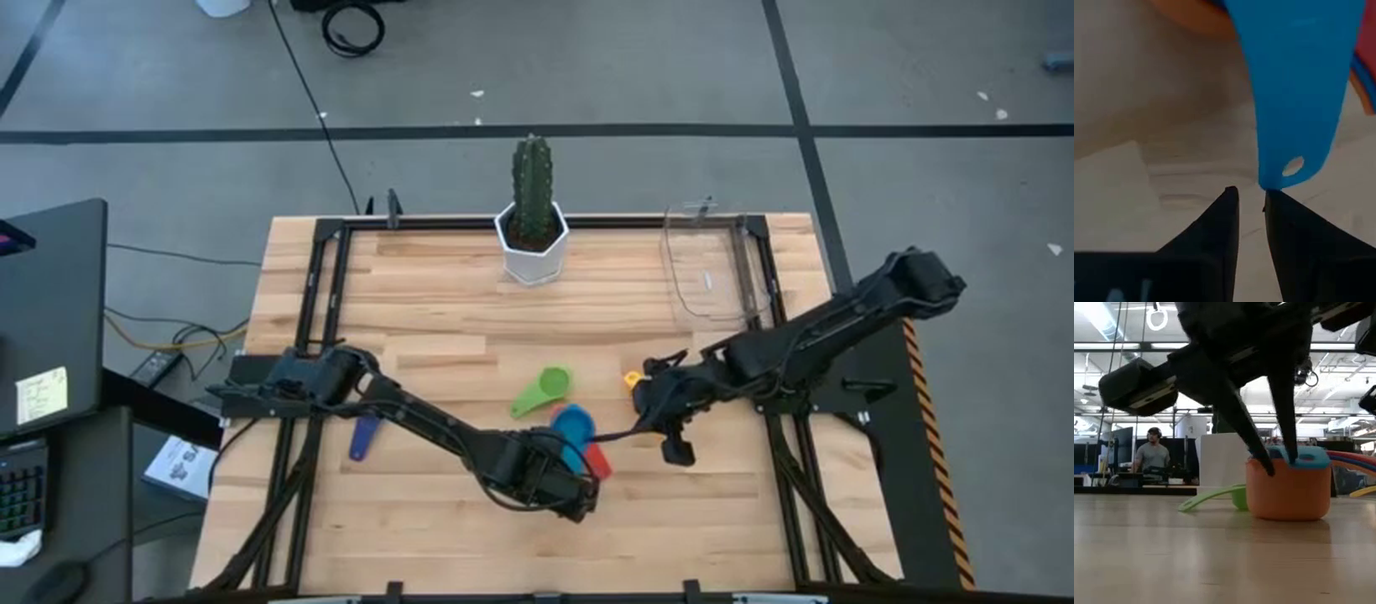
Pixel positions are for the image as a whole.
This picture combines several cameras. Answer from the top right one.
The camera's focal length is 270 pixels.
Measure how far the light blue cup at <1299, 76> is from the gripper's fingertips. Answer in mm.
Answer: approx. 52 millimeters
